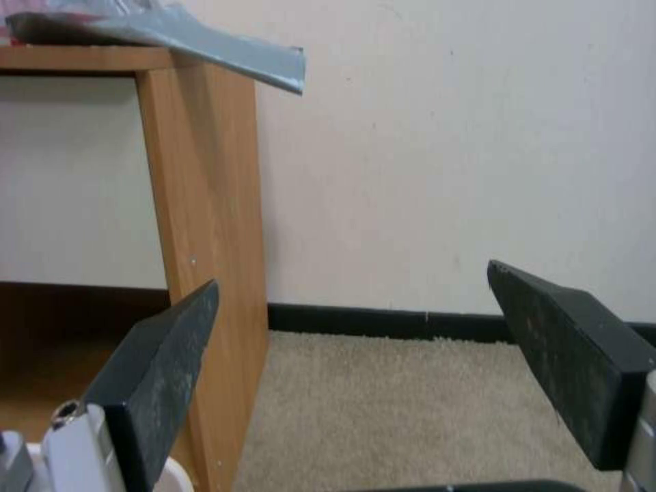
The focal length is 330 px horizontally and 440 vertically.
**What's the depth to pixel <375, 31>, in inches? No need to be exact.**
Looks like 23 in.

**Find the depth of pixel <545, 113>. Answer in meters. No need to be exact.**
Roughly 0.61 m from the viewpoint.

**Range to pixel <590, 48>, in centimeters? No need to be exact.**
58 cm.

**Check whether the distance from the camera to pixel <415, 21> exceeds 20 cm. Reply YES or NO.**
YES

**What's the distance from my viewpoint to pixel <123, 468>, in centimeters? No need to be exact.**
I'd say 7 cm.

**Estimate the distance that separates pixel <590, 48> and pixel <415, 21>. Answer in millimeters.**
It's about 308 mm.

